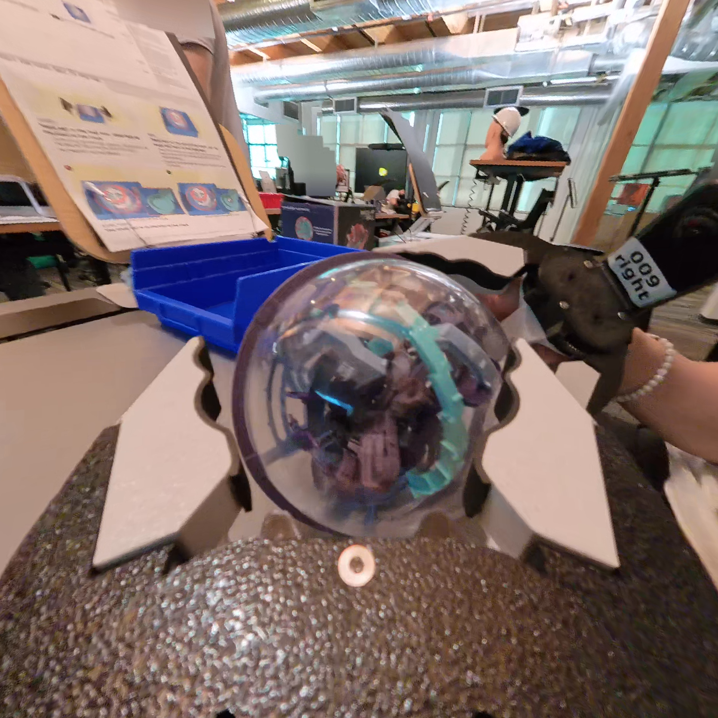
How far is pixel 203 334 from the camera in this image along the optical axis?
373 millimetres

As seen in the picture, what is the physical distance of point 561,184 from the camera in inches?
183.90

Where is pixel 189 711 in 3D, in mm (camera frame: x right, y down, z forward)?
(-21, 43, 37)

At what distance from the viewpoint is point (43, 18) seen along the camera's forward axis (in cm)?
39.1

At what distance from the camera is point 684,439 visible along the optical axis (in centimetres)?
28.0

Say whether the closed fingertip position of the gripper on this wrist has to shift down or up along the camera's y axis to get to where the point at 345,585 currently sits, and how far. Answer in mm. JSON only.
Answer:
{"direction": "down", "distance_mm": 51}

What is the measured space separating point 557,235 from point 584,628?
559.8 centimetres

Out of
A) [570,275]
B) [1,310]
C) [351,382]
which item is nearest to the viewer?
[351,382]

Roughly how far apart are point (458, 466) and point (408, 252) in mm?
129

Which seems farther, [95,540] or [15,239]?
[15,239]

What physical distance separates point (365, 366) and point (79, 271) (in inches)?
149.73

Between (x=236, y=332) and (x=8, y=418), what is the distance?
0.658 ft

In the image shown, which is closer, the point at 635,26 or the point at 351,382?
the point at 351,382

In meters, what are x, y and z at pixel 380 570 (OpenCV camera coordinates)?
(0.004, 0.035, 0.050)

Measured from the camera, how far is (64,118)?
388 millimetres

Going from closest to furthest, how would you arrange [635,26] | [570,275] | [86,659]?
1. [86,659]
2. [570,275]
3. [635,26]

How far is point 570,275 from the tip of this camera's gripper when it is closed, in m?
0.154

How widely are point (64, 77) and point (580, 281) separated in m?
0.651

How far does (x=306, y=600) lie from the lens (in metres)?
0.046

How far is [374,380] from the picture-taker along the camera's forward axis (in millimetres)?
130

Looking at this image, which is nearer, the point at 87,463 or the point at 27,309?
the point at 87,463

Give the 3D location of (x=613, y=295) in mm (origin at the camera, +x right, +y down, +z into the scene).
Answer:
(169, -42, 201)

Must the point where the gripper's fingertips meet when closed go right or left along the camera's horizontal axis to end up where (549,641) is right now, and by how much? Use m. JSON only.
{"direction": "right", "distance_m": 0.027}

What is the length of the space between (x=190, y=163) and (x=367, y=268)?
55.3 cm

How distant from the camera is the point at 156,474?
0.069 meters

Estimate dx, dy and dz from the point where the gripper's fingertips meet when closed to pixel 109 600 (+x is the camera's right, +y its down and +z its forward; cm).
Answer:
(-4.1, 5.4, -10.3)

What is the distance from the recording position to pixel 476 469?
71 millimetres
